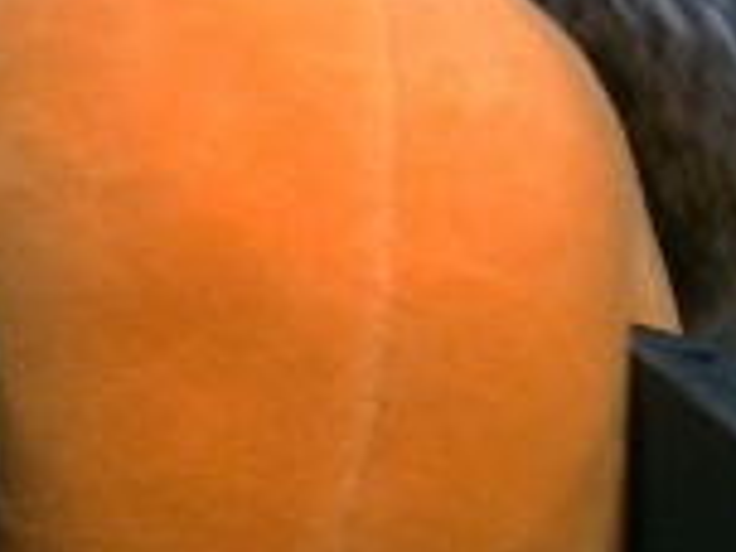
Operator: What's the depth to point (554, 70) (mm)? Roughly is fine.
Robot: 92
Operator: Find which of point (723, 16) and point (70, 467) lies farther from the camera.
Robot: point (723, 16)
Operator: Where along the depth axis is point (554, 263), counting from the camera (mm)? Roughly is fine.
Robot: 85
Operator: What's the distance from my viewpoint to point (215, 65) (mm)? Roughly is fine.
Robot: 82
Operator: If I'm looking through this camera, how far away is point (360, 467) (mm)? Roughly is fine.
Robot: 78
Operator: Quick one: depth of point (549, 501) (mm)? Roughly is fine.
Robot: 83
